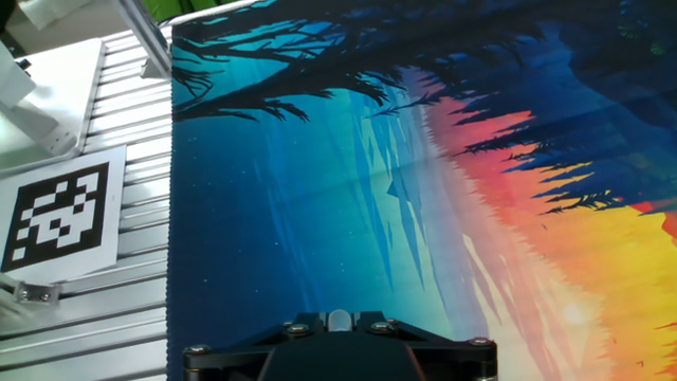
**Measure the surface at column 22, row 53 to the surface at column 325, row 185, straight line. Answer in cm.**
178.3

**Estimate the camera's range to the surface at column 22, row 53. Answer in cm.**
183.1

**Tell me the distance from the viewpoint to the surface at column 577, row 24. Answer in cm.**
70.2

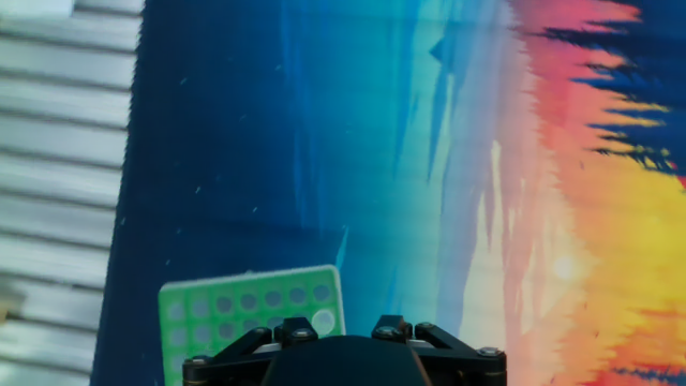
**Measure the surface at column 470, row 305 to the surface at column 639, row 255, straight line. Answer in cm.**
17.3

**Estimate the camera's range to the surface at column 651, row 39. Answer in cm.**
49.5

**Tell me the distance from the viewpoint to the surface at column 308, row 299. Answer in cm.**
33.9

